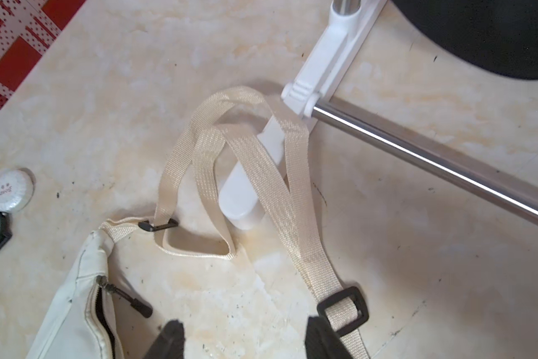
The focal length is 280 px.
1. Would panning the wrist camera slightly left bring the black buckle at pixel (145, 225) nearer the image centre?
Yes.
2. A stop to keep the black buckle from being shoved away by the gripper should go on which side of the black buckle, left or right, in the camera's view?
Left.
